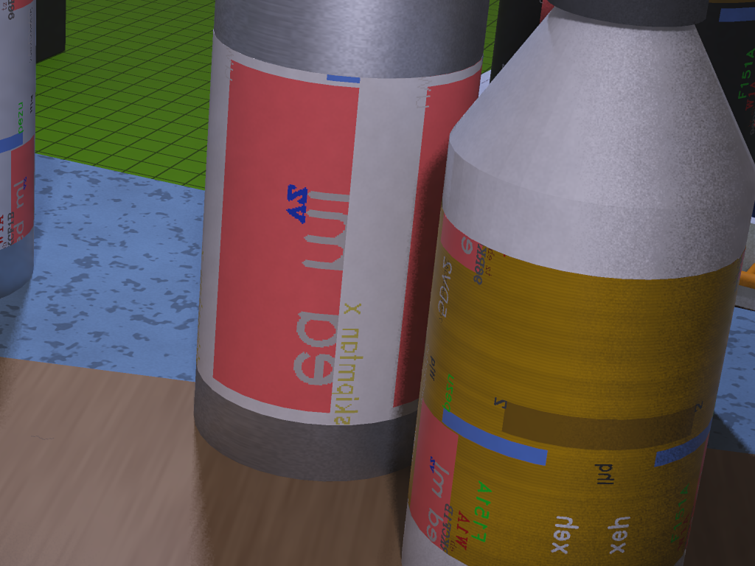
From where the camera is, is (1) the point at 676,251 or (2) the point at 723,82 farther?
(2) the point at 723,82

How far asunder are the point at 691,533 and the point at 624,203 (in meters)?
0.115

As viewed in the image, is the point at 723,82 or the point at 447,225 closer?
the point at 447,225

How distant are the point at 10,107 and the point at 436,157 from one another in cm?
14.0

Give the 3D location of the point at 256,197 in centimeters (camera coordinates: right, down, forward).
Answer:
(-2.7, -1.9, 35.3)

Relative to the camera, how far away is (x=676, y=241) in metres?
0.289

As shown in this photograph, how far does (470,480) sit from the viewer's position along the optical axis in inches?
12.40

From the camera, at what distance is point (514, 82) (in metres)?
0.299

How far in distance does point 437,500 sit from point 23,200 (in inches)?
7.18

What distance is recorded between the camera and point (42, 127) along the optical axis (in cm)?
256.0

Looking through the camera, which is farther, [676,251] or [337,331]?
[337,331]

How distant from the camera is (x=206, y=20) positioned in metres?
3.274

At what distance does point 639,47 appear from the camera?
28.9 centimetres

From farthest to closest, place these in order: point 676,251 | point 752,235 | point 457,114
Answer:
point 752,235 > point 457,114 > point 676,251

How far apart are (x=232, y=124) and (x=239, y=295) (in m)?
0.039

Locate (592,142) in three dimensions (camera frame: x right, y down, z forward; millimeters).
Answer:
(38, -25, 287)

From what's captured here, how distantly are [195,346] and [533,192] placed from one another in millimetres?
171

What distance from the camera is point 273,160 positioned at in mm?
348

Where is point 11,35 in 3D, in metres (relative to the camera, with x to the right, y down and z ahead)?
(-0.097, -0.066, 0.427)

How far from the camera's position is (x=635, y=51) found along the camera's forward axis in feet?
0.947

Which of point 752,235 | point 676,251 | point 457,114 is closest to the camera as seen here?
point 676,251

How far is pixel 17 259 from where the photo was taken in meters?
0.455

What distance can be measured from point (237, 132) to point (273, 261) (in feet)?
0.098
